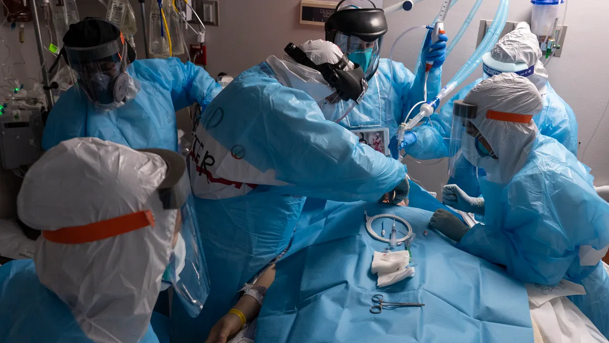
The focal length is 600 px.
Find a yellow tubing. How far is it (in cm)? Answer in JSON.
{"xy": [167, 31], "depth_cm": 236.4}
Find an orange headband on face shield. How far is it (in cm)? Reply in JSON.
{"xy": [101, 228], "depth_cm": 97.2}
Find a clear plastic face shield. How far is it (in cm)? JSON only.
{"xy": [183, 238], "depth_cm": 111.3}
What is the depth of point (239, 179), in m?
1.429
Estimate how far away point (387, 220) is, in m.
1.606
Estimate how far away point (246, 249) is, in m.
1.475
